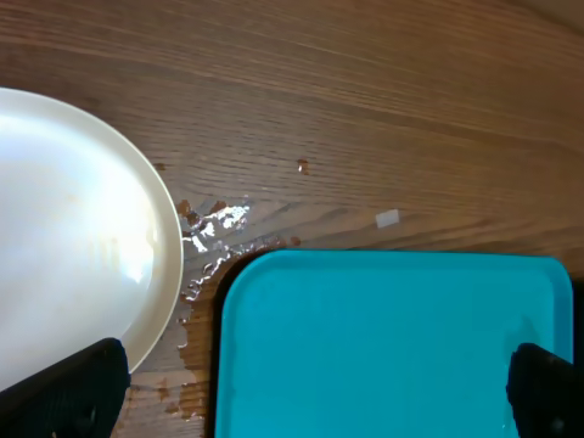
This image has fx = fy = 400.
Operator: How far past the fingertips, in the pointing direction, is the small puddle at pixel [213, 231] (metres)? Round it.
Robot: About 0.19 meters
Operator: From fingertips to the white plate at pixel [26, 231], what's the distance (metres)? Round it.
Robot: About 0.22 meters
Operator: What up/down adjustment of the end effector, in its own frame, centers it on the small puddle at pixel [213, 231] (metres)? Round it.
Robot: 0.06 meters down
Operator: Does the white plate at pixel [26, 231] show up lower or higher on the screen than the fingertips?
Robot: Higher
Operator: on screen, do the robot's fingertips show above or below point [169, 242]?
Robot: Below
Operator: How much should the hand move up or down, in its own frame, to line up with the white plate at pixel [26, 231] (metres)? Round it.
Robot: 0.04 meters down
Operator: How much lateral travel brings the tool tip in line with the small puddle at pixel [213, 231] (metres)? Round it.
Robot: 0.08 meters to the left
